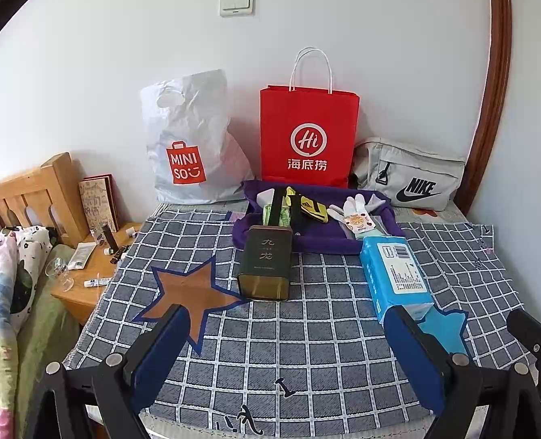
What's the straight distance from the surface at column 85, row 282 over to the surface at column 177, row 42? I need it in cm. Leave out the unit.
74.4
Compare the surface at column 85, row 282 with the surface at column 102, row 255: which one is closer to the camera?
surface at column 85, row 282
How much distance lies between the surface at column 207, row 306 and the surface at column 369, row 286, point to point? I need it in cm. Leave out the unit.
27.9
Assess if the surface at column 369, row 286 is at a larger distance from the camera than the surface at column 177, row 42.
Nope.
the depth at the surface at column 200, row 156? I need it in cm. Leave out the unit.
50.6
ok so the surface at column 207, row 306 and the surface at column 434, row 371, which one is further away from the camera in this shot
surface at column 207, row 306
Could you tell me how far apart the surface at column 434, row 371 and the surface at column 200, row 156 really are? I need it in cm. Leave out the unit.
52.7
